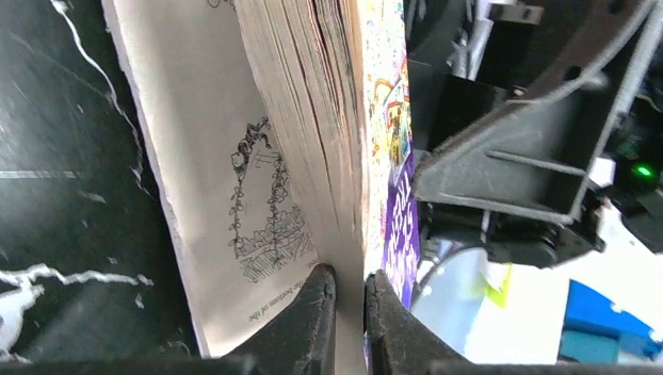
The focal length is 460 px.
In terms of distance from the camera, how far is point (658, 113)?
0.869 ft

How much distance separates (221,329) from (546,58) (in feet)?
0.672

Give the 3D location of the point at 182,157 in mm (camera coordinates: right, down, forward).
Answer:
(-56, -11, 179)

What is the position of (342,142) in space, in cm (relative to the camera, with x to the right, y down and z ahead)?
(0.3, -1.2, 12.5)

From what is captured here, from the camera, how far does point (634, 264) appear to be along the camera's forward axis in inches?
14.31

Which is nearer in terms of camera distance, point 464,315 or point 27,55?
point 27,55

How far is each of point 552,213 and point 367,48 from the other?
0.440ft

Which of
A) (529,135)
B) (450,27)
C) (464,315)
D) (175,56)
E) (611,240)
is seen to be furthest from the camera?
(464,315)

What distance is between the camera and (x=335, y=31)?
0.375 feet

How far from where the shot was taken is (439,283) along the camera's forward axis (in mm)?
557

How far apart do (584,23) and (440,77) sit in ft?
0.314

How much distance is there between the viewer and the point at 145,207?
16.8 cm

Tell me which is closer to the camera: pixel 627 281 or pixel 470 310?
pixel 627 281

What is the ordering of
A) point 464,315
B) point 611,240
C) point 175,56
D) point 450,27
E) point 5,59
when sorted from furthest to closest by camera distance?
point 464,315
point 611,240
point 450,27
point 175,56
point 5,59

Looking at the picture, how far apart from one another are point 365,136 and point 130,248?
0.095m

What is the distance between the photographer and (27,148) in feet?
0.432

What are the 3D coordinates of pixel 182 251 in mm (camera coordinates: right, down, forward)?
(-58, 26, 183)

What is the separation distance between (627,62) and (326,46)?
14.2cm

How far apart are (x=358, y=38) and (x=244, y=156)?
10.7 centimetres

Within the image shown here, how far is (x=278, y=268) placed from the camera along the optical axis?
0.240 m

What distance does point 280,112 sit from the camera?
4.89 inches

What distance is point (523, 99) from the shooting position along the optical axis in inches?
7.48

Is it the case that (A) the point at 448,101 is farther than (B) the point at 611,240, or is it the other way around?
(B) the point at 611,240
